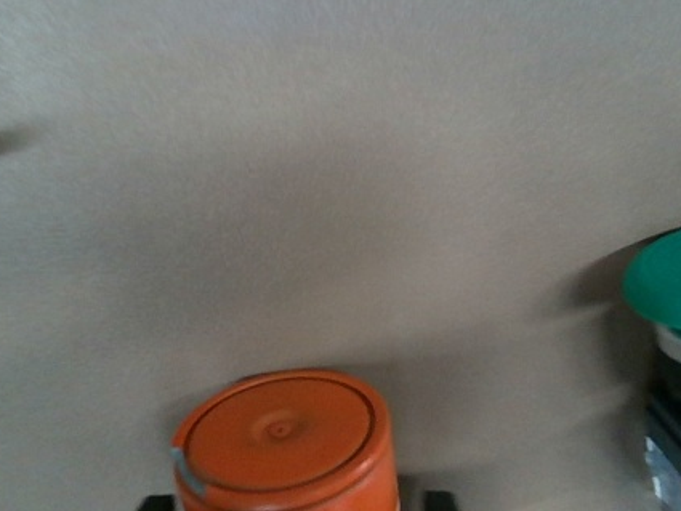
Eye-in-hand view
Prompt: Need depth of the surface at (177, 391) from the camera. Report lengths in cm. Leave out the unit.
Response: 14.7

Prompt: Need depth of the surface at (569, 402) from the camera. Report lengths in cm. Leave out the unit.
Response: 15.2

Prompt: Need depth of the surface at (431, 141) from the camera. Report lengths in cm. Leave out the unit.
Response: 12.9

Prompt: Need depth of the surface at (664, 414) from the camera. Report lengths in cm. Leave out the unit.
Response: 14.2

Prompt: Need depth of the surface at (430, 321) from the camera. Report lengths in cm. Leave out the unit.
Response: 14.3

